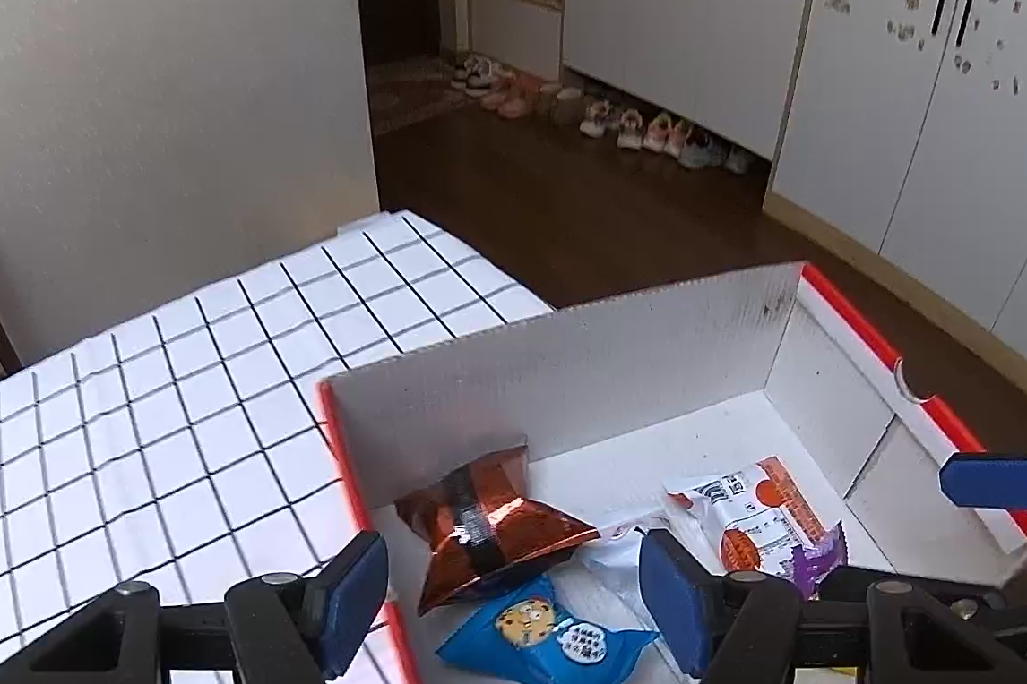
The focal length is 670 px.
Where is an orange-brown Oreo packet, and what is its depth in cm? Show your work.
Pixel: (494, 537)
Edges: (453, 470), (516, 586)
Apparent size = sqrt((516 - 453)**2 + (586 - 470)**2) = 132 px
Physical size ~ 6.2 cm
Depth = focal length * physical size / apparent size = 670 * 6.2 / 132 = 31.5 cm
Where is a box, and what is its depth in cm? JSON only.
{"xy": [634, 391], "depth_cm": 37.1}
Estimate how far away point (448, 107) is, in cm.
244.7
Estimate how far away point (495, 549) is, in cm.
28.5
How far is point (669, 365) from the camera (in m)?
0.368
